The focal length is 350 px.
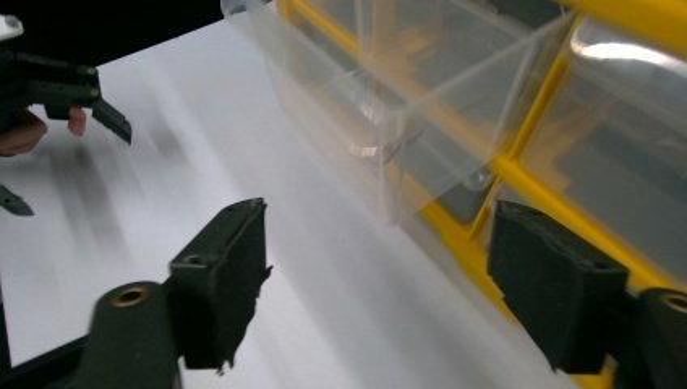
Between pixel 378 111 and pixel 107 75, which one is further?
pixel 107 75

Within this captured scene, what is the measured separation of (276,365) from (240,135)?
23.8 cm

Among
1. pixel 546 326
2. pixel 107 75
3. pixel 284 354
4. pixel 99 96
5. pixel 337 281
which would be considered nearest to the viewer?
pixel 546 326

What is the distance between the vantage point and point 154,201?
339 mm

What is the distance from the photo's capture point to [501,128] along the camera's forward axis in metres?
0.165

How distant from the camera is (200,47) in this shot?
1.590 ft

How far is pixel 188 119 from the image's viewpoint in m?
0.404

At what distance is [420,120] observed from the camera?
120 millimetres

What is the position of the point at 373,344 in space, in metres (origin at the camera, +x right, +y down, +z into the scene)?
(0.022, 0.110, 0.258)

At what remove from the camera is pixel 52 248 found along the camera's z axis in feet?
1.034

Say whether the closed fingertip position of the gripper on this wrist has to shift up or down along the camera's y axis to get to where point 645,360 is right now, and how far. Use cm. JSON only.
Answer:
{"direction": "down", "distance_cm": 2.1}

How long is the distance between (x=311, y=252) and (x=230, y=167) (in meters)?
0.130

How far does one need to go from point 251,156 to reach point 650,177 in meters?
0.317

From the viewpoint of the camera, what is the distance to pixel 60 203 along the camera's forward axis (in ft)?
1.125

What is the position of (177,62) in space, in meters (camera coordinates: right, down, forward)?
(-0.221, -0.176, 0.467)

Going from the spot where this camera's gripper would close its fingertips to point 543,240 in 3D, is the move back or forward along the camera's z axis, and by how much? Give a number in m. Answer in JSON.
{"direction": "back", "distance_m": 0.034}

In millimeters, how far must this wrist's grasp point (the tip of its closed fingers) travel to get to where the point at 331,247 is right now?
196

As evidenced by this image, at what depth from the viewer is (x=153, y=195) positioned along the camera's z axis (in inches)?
13.56

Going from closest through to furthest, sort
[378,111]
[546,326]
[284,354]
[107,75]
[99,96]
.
[546,326] < [378,111] < [284,354] < [99,96] < [107,75]

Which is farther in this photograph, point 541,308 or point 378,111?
point 378,111

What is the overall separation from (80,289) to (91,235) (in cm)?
5.1

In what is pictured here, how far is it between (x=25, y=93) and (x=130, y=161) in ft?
0.340

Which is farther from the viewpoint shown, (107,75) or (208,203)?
(107,75)

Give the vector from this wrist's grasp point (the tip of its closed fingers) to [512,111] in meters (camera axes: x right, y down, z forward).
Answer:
(0.068, -0.044, 0.046)

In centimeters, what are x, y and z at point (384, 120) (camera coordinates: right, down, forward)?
(1.3, -2.3, 10.9)

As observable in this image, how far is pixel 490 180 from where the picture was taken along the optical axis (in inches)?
8.39

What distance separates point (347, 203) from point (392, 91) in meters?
0.117
